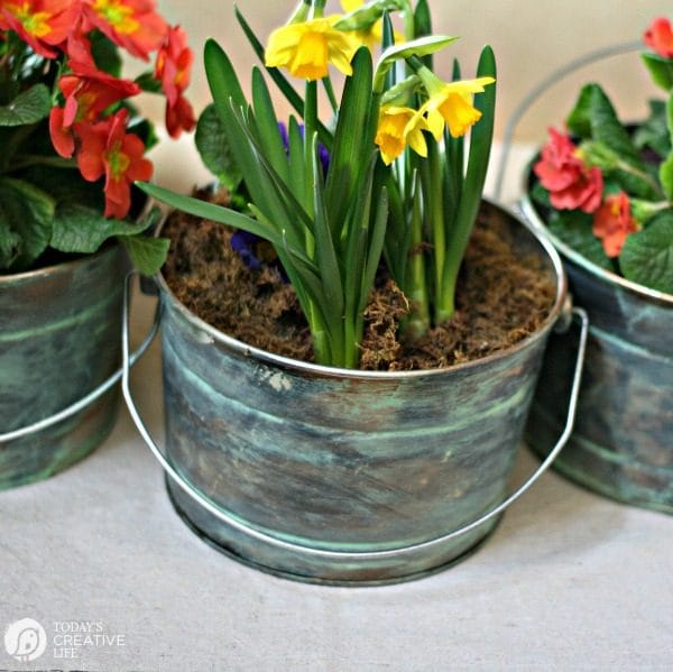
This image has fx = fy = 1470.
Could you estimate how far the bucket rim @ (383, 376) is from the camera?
Approx. 66.5 cm
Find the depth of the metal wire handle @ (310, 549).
Approx. 71.9 cm
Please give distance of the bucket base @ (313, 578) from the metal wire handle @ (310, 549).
Approx. 3.4 cm
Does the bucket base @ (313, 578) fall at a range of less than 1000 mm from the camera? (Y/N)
Y
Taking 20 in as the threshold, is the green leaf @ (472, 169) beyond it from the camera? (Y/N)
Y
